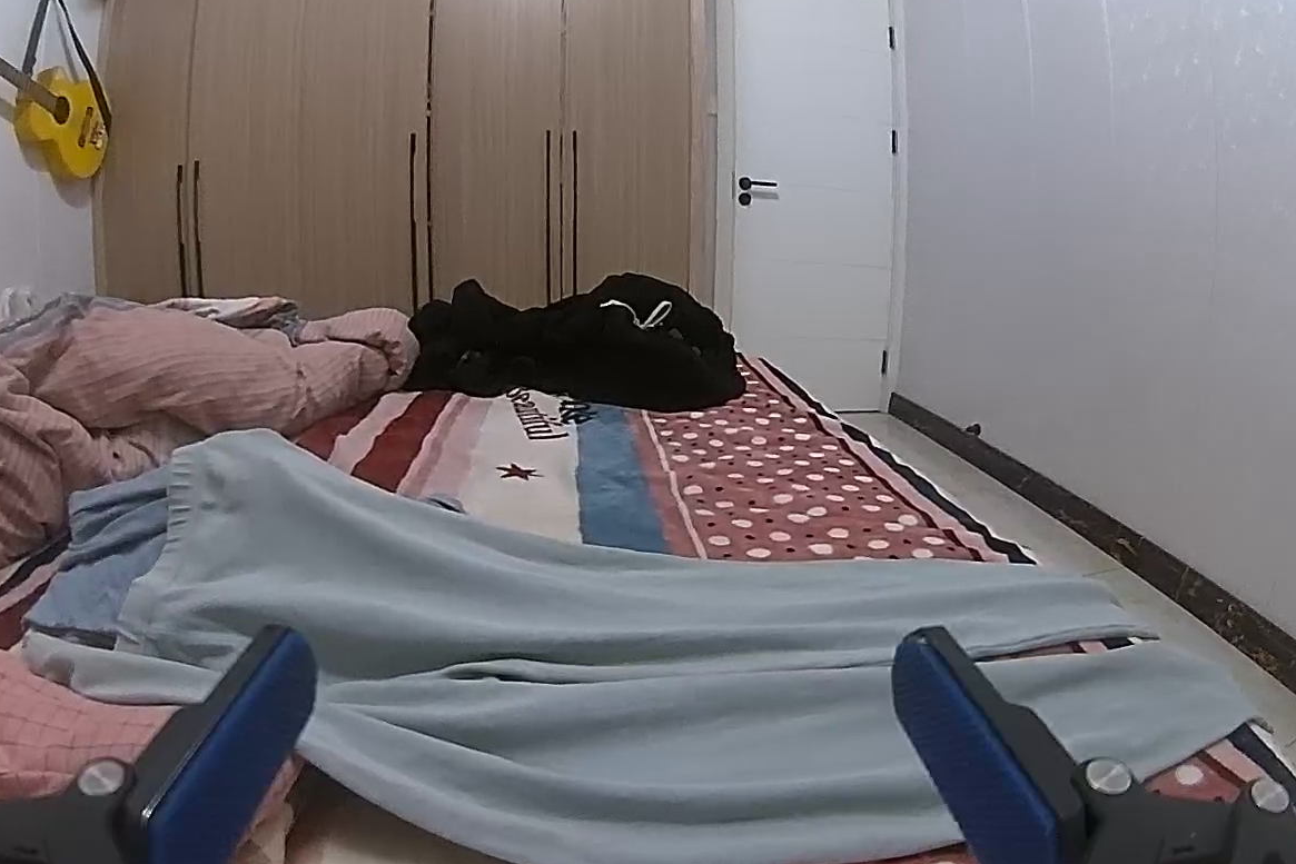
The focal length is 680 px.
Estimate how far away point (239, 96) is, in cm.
183.1
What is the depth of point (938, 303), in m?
2.566
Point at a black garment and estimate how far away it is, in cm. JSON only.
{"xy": [625, 343], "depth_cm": 107.8}
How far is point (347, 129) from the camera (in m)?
1.917
